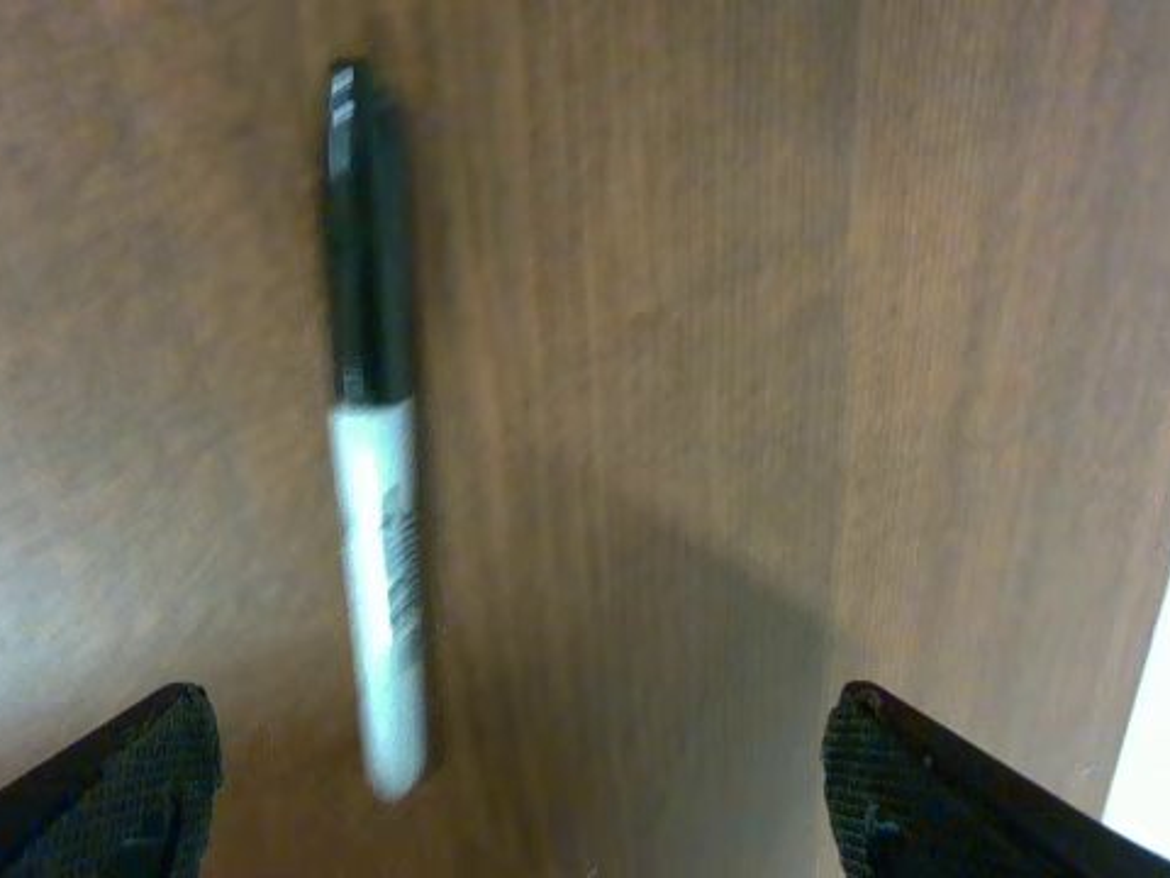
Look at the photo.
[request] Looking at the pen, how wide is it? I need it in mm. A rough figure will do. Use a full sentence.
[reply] The width across the pen works out to 14 millimetres.
